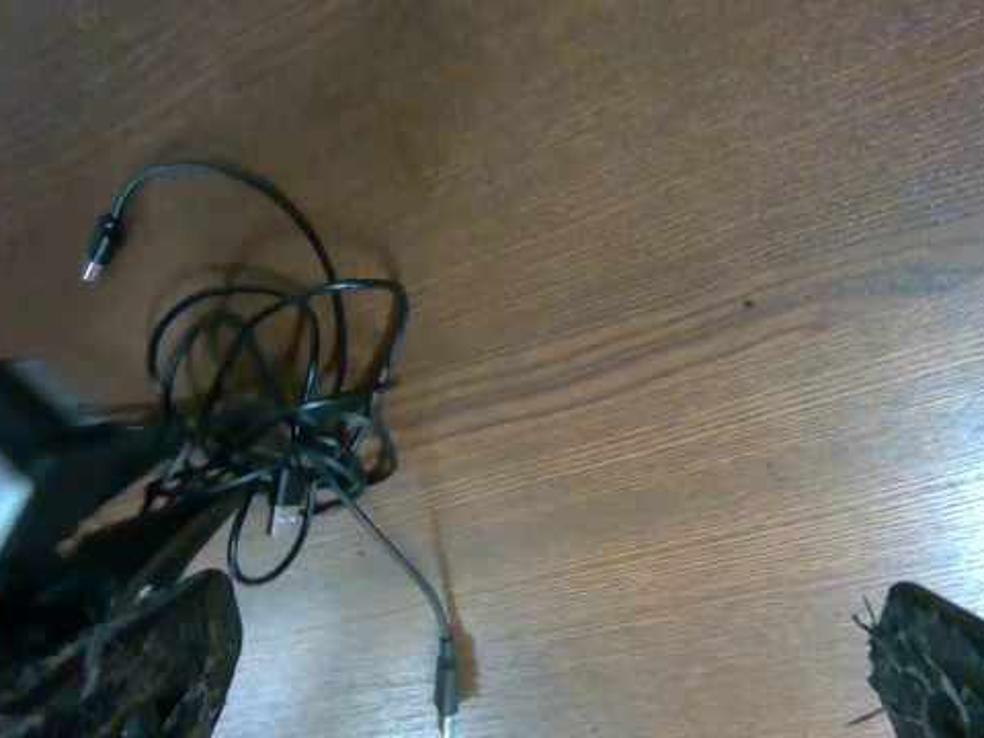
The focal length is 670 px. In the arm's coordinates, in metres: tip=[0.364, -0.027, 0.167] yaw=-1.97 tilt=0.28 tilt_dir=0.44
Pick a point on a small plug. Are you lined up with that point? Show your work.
Small plug: pixel (103, 244)
Spot straight below the gripper: (658, 351)
Error right in the image ≈ -0.252 m
Error up in the image ≈ 0.038 m
Image right, in the arm's axes = (cos(yaw), sin(yaw)) = (cos(-1.97), sin(-1.97)) = (-0.389, -0.921)
Image up, in the arm's axes = (-sin(yaw), cos(yaw)) = (0.921, -0.389)
Move = error right · image right + error up · image up = -0.252 · (-0.389, -0.921) + 0.038 · (0.921, -0.389) = (0.133, 0.217) m
Target = tip + move = (0.364, -0.027) + (0.133, 0.217) = (0.497, 0.190) m
Distance to move = √(0.133² + 0.217²) = 0.255 m
Lined up (within 0.02 m)? 0.255 ≥ 0.02, so no
